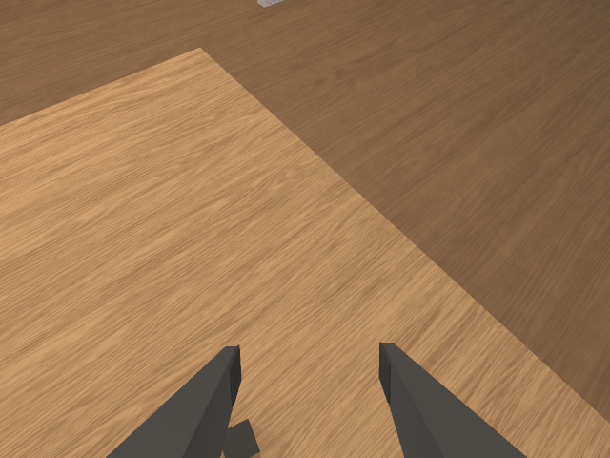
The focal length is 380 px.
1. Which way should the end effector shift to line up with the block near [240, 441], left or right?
left
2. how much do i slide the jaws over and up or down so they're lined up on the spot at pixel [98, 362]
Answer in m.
left 0.220 m, down 0.134 m
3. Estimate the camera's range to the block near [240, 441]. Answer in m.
about 0.350 m
